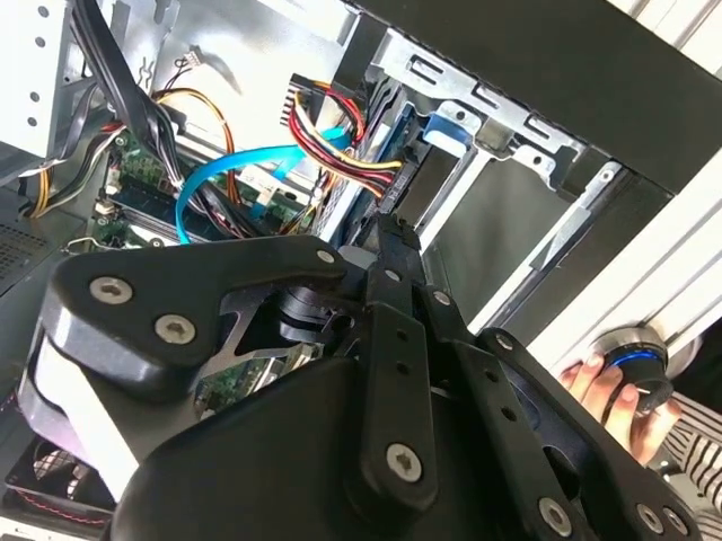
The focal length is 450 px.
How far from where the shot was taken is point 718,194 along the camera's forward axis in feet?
1.140

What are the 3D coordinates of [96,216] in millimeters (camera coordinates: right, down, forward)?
(-210, -41, 356)

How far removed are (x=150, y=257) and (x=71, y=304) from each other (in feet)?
0.062

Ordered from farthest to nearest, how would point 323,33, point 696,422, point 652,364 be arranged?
point 696,422
point 652,364
point 323,33

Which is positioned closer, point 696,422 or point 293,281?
point 293,281

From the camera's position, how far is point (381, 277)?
12.4 cm

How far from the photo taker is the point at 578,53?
0.138 m

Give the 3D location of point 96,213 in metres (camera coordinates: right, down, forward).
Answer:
(-0.211, -0.044, 0.357)

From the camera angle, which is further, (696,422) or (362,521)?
(696,422)

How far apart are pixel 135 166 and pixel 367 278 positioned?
10.82 inches

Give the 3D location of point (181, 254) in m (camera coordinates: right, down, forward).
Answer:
(-0.035, -0.003, 0.087)

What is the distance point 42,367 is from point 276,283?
0.045 meters

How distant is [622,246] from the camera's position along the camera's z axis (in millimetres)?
174

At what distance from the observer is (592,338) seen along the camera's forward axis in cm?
43.0

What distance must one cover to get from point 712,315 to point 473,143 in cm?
38.4

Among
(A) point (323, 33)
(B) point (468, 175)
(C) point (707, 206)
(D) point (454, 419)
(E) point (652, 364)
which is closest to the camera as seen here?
(D) point (454, 419)

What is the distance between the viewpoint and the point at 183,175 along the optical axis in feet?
0.866

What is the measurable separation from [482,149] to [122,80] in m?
0.155

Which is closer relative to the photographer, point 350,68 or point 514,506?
point 514,506

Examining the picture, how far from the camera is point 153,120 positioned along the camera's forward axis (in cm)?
23.7

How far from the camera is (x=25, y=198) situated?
1.143ft

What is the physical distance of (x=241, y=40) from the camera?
11.62 inches

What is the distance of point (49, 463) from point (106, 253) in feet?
1.159
